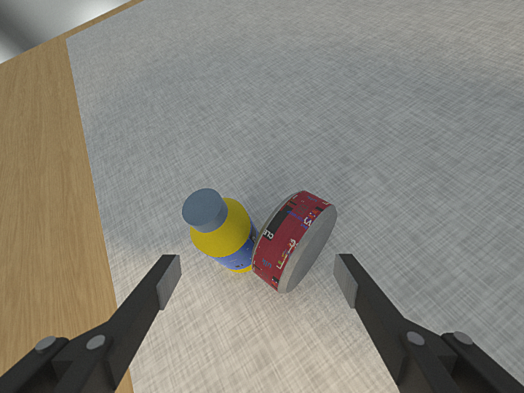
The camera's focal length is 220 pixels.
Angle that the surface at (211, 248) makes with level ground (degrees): 59
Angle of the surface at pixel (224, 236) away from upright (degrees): 31
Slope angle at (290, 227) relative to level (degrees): 6
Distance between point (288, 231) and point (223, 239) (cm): 4.9
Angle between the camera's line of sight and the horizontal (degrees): 57
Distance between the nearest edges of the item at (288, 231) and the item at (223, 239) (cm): 1.1
